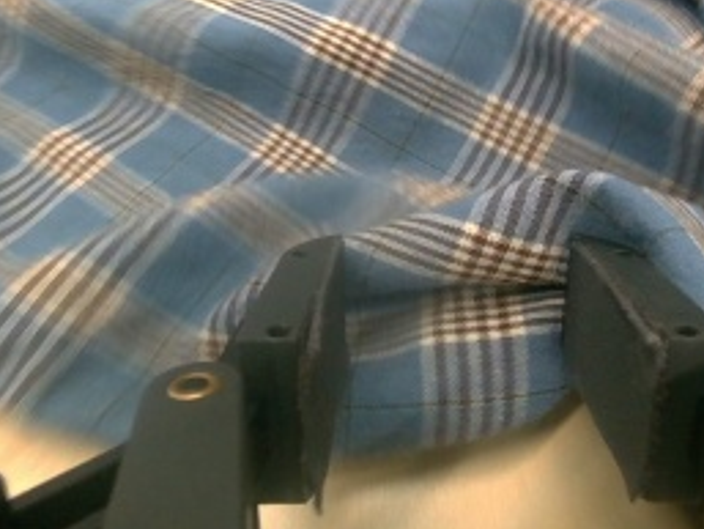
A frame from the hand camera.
What depth does the camera see the shirt hem at pixel 478,259 at in millimetres? 99 millimeters
Is the spot at pixel 1,47 out past 100 millimeters from the camera? True or false? true
Estimate the distance that separates the shirt hem at pixel 478,259 and the spot at pixel 330,470. (in millimetres) 41 millimeters
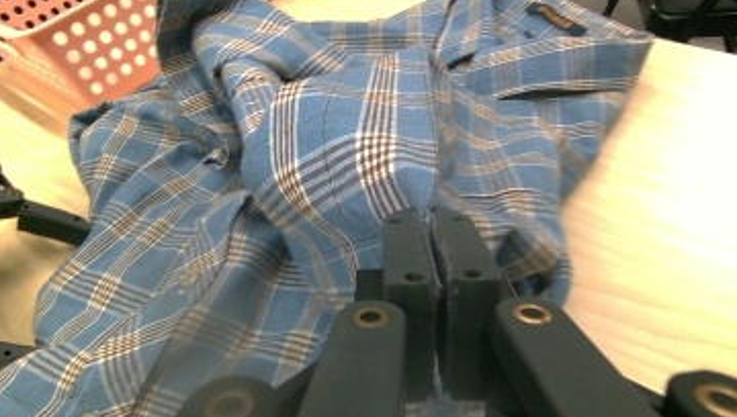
What depth does the camera see the spot at pixel 697,113 at in millimetres? 289 millimeters
Is the spot at pixel 109,387 out past 100 millimeters from the camera? True or false? true
Estimate the distance that separates the shirt at pixel 361,166 and the spot at pixel 29,215. (in millimetres) 224 millimeters
